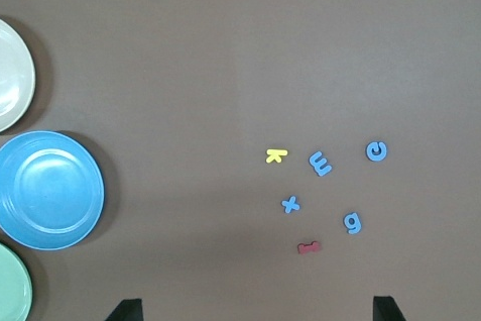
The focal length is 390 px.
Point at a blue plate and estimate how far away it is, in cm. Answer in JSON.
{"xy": [44, 186], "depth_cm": 65.4}
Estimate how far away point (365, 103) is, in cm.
62.6
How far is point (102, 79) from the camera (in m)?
0.639
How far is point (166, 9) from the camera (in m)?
0.624
